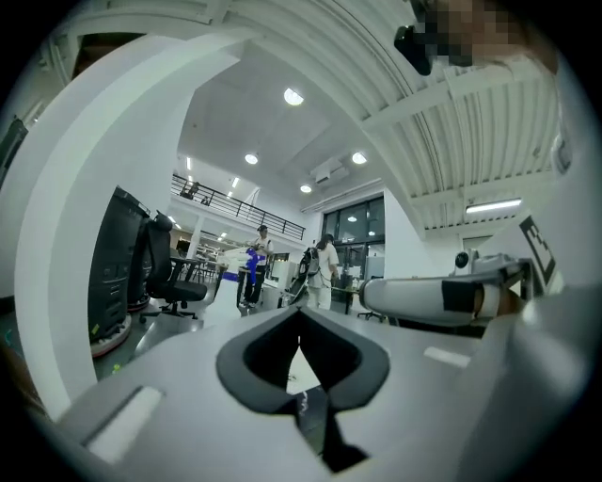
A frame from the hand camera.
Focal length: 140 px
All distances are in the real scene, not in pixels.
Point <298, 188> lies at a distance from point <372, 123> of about 5.8 m.
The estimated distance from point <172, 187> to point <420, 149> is 6.9 m.
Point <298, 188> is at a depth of 6.7 m.
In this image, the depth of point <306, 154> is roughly 4.9 m.
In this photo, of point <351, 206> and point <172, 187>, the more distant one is point <351, 206>.
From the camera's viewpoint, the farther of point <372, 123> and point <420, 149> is point <420, 149>.
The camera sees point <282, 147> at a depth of 4.7 m.
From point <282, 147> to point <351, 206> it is 3.8 m.
